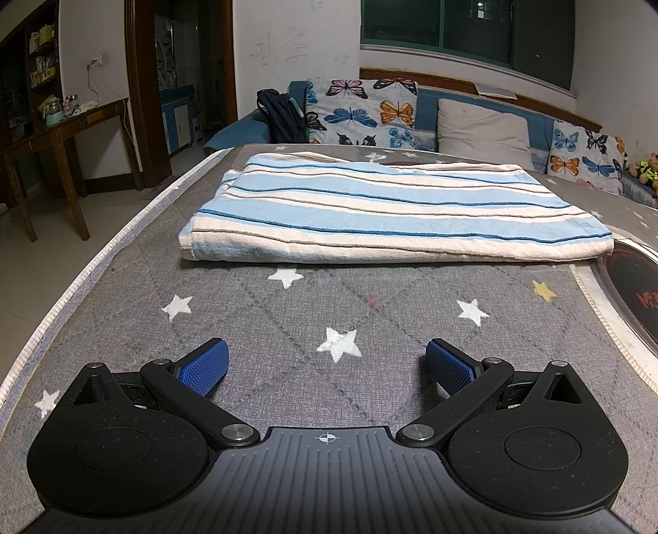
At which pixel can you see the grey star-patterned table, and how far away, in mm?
x=312, y=311, 183mm
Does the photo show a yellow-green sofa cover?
no
